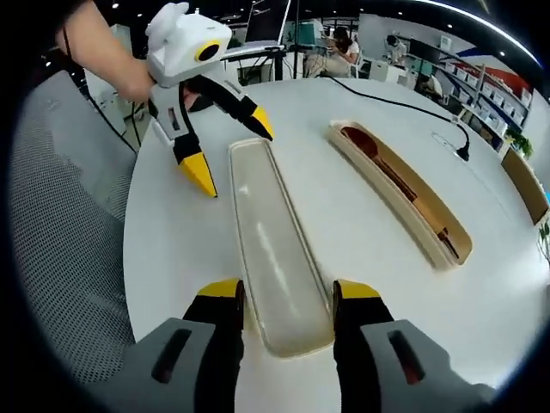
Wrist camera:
The spot at pixel (245, 58) is how far from the spot at pixel (359, 70)? (Unit: mm) Roughly is fine. Tell me briefly.
Roughly 3581 millimeters.
Camera distance of the spot at pixel (394, 70)? (Unit: mm) Roughly is fine. Answer in a sentence.
It's about 2313 millimeters away.
What's the straight distance from the spot at pixel (274, 296) over to the spot at pixel (394, 70)? (Unit: mm) Roughly is fine. Answer in a sentence.
My estimate is 3963 millimeters.
Could you work out the distance between the spot at pixel (235, 137) and the spot at pixel (339, 246)? (Unit: mm) Roughly is fine. Tell me briefly.
Around 211 millimeters, point to point.
Looking at this photo, what's the depth of the spot at pixel (274, 296)? (Unit: mm) Roughly is fine. Tell me briefly.
Roughly 114 millimeters.
How far off is the spot at pixel (359, 70) from whoever took this picture? (Unit: mm) Roughly is fine. Answer in a sentence.
I'd say 2785 millimeters.
What distance is the spot at pixel (235, 137) from the camera at? (Unit: mm) Roughly is fine. Tell me briefly.
Around 255 millimeters.
